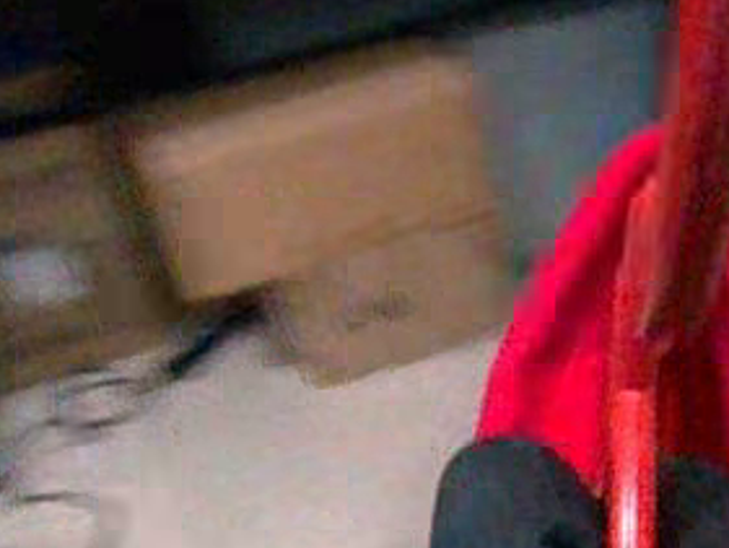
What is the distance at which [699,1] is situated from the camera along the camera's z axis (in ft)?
0.188

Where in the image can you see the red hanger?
(683, 227)

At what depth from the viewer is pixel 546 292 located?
12.8 cm

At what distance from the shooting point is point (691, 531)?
73 mm

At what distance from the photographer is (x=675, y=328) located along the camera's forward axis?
0.077 m
